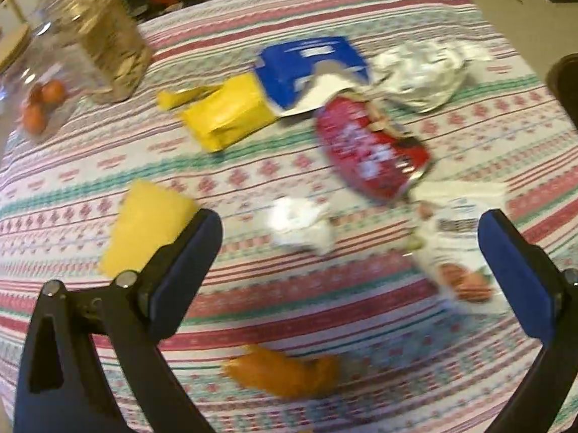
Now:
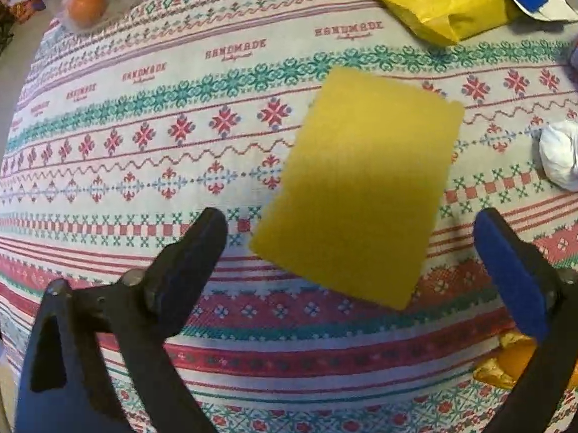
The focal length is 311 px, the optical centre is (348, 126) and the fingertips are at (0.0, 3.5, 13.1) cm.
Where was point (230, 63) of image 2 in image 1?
[108, 170]
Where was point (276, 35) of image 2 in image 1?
[131, 151]
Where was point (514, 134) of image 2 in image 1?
[260, 208]
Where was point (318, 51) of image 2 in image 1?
[149, 161]
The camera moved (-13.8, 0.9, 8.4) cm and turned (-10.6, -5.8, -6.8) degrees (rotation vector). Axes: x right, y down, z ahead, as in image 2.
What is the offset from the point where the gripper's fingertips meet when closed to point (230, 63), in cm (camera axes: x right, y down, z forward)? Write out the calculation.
Match in image 1: (108, 170)
Lens distortion: too large to triangulate
Depth by eye ≈ 17.0 cm
Right of the camera ≈ -6.9 cm
Down from the camera ≈ -3.7 cm
Offset = (right, down, depth) − fingertips = (-6.9, -3.7, 17.0) − (0.0, 3.5, 13.1) = (-6.9, -7.2, 3.9) cm
Between the fingers? no
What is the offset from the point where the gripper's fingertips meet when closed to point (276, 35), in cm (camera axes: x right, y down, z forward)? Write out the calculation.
Match in image 1: (131, 151)
Lens distortion: too large to triangulate
Depth by eye ≈ 17.7 cm
Right of the camera ≈ -4.4 cm
Down from the camera ≈ -5.4 cm
Offset = (right, down, depth) − fingertips = (-4.4, -5.4, 17.7) − (0.0, 3.5, 13.1) = (-4.4, -8.9, 4.6) cm
Between the fingers? no
